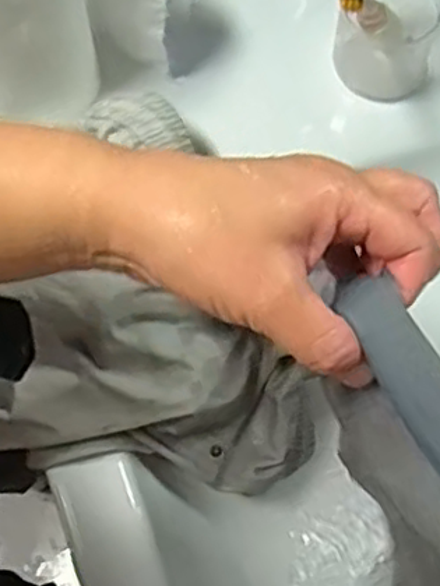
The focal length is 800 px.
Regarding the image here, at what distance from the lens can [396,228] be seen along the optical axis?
290 mm

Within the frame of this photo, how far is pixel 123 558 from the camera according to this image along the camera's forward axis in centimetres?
50.6

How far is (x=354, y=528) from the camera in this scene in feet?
2.04

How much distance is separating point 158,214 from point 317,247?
5.7 centimetres

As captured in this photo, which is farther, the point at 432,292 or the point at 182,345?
the point at 432,292

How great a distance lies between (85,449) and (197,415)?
7.5 centimetres

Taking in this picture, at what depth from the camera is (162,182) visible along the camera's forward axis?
0.28 meters

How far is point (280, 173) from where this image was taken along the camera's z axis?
287 mm

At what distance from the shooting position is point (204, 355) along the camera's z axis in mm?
509

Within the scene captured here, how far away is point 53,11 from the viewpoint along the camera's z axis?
51.3 centimetres

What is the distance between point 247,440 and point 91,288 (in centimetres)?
17.6

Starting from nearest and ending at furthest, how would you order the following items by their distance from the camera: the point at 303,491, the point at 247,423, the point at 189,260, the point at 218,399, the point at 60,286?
the point at 189,260 → the point at 60,286 → the point at 218,399 → the point at 247,423 → the point at 303,491

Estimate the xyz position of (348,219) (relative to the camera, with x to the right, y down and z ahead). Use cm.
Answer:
(4.6, -2.6, 28.6)

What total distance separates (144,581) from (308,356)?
28.3cm

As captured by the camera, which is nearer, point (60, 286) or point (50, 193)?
point (50, 193)

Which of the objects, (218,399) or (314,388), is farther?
(314,388)

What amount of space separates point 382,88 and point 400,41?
0.04m

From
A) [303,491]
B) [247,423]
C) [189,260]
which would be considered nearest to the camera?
[189,260]

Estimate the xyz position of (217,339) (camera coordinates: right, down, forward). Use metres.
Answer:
(-0.001, 0.031, 0.524)

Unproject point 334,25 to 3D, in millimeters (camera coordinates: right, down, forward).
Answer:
(90, -207, 634)

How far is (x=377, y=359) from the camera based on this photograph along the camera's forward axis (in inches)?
11.24

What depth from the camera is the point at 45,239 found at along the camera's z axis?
0.29 m
